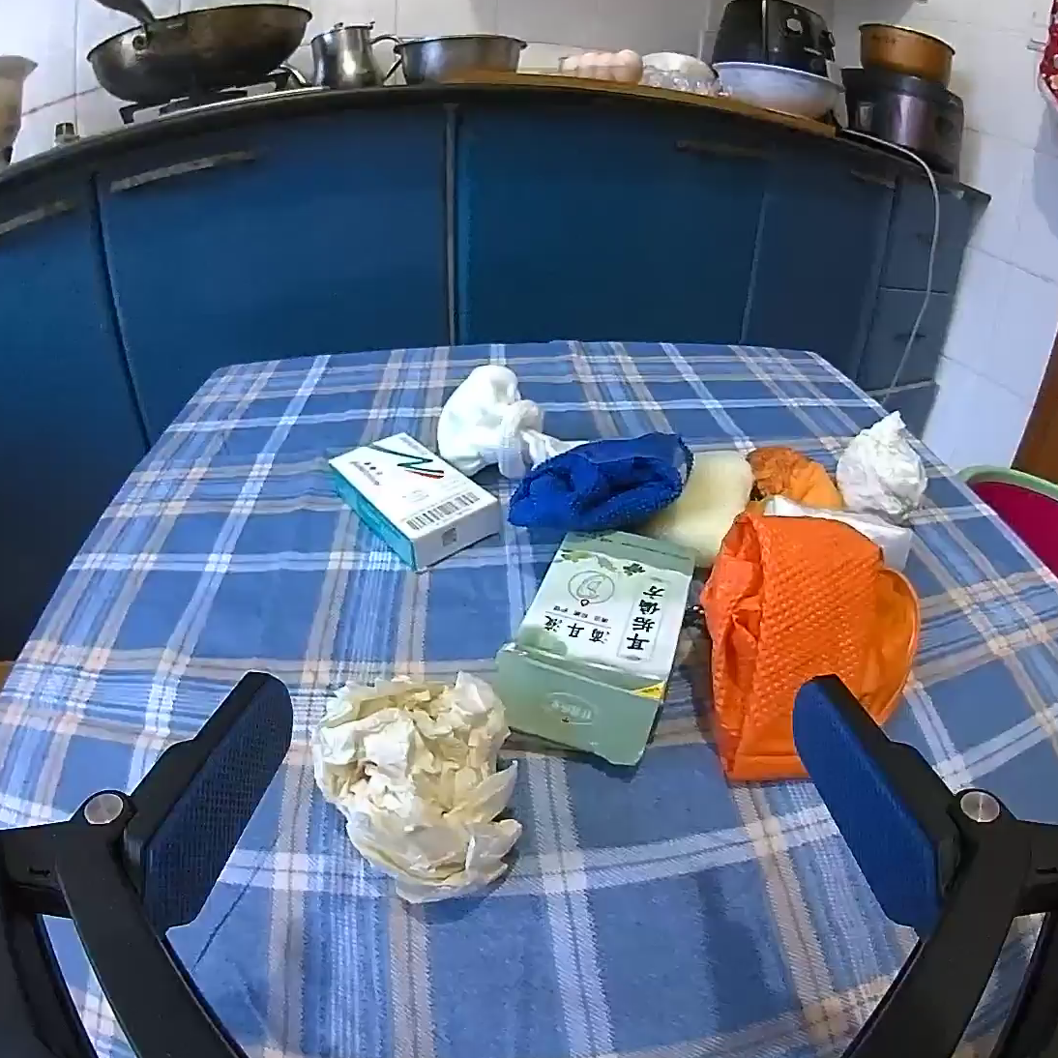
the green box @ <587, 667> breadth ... 5.6 cm
